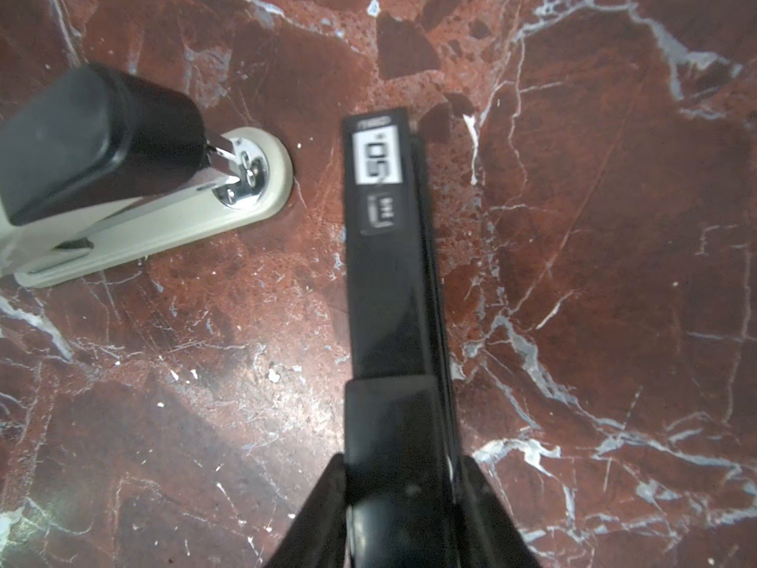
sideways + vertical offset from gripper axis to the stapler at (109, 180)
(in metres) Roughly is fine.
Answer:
left by 0.08 and up by 0.07
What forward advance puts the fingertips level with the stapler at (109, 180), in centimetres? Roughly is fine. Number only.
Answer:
3
